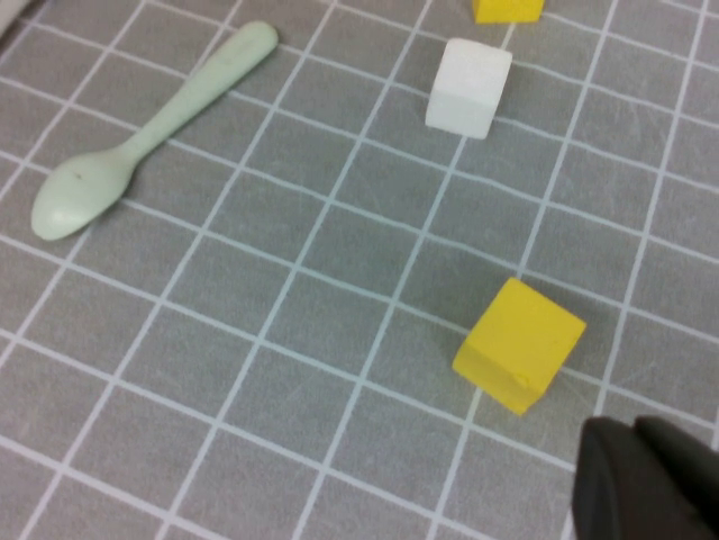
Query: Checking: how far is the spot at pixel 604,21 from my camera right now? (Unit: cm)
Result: Around 37.6 cm.
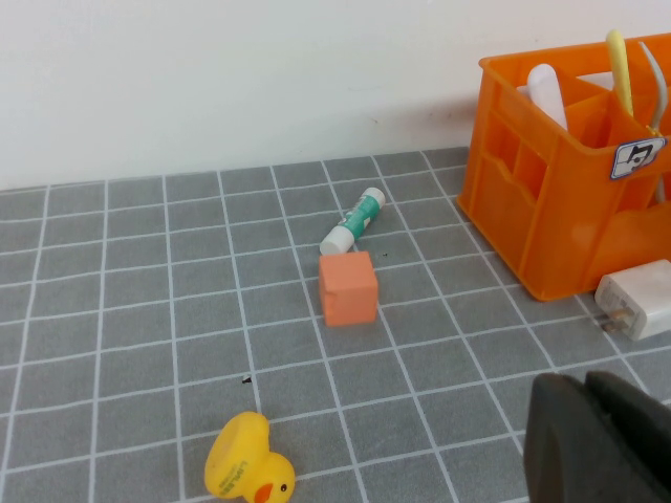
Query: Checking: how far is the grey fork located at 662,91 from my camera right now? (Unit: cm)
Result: Around 45.5 cm.
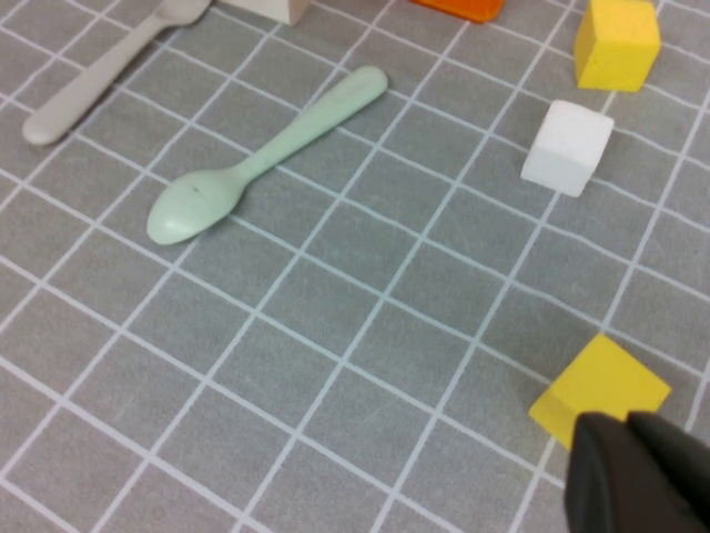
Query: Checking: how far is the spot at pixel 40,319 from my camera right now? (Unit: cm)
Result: Around 31.3 cm.
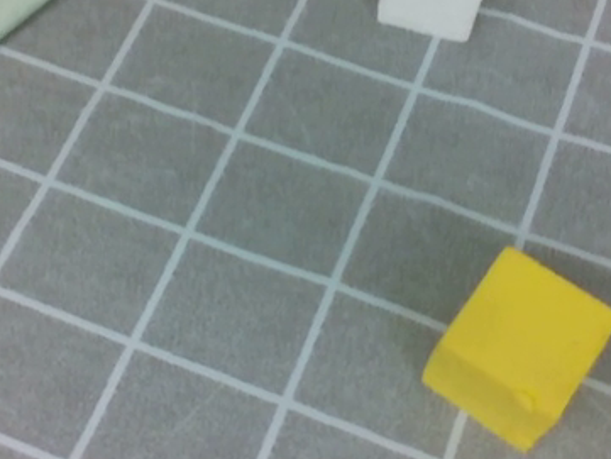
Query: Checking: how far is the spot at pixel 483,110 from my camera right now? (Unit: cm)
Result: Around 33.6 cm.
